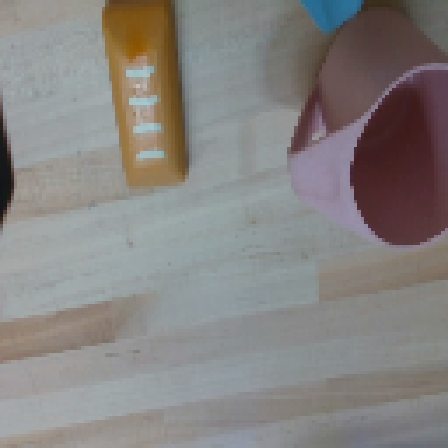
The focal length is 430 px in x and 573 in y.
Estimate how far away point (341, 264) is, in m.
0.370
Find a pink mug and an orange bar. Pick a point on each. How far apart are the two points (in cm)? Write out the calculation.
Pink mug: pixel (379, 155), depth ≈ 31.6 cm
Orange bar: pixel (145, 92), depth ≈ 28.6 cm
Offset in the image plane ≈ 16.8 cm
Depth offset = 31.6 − 28.6 = 3.0 cm
Distance = √(offset in the image plane² + depth offset²) = √(16.8² + 3.0²) = 17.1 cm
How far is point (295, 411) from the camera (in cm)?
43.3
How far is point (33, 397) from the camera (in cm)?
42.2
